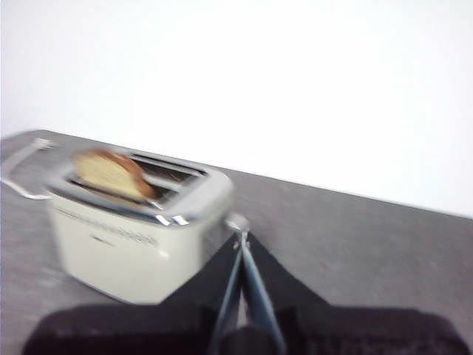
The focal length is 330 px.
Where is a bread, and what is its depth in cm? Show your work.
Pixel: (107, 170)
Edges: (74, 160), (147, 182)
Apparent span = sqrt((147 - 74)**2 + (182 - 160)**2) = 76 px
True span ~ 10.1 cm
Distance from the camera = focal length * true span / apparent span = 330 * 10.1 / 76 = 43.9 cm
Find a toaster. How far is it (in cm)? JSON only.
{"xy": [134, 249], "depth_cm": 41.5}
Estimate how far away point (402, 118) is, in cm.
69.4
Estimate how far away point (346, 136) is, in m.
0.750
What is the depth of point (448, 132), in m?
0.674
